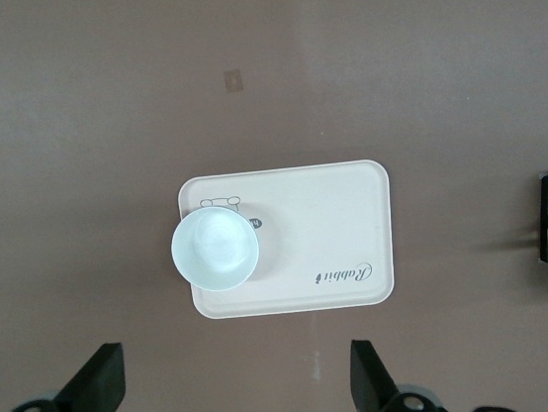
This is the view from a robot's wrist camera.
The light blue cup stays put; if you carried the tray at x=320, y=218 there, would you move it right or left across the image? left
For grasp planning: is the width of the light blue cup more than 26 cm? Yes or no? no
